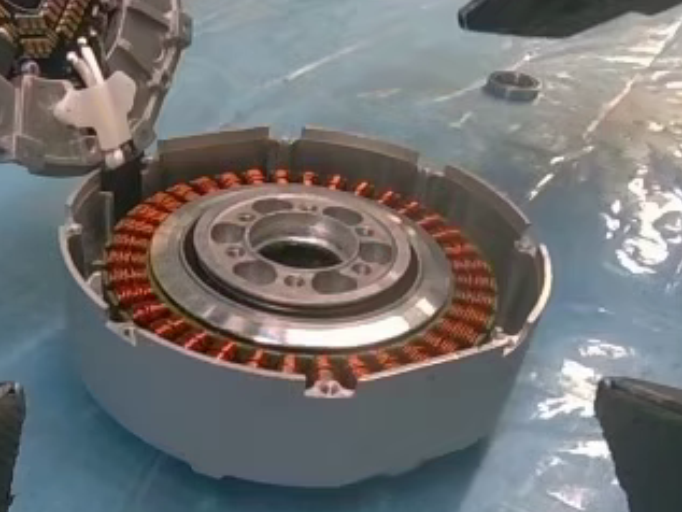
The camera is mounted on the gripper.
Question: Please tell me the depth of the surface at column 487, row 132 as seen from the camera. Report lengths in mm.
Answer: Estimated at 312 millimetres.

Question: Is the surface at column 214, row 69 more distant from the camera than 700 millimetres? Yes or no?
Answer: no

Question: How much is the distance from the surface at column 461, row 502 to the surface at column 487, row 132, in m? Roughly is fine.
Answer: 0.18 metres or so.

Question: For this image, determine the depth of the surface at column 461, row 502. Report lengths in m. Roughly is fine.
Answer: I'd say 0.16 metres.

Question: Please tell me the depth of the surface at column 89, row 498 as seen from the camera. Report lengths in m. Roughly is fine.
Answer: 0.15 metres or so.

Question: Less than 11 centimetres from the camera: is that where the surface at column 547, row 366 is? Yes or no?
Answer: no

